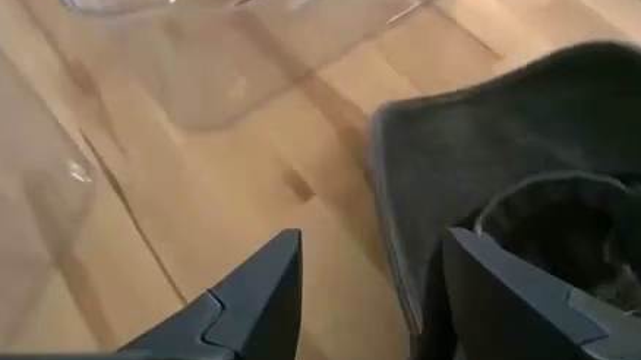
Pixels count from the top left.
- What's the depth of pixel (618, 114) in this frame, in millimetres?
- It's roughly 231 mm from the lens.
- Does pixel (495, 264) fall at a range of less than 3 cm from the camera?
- Nope
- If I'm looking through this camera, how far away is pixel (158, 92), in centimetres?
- That's 29.8 cm.
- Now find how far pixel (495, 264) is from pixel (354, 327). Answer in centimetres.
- My estimate is 15.7 cm.
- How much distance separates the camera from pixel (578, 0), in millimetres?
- Estimated at 309 mm.
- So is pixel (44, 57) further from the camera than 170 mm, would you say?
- Yep
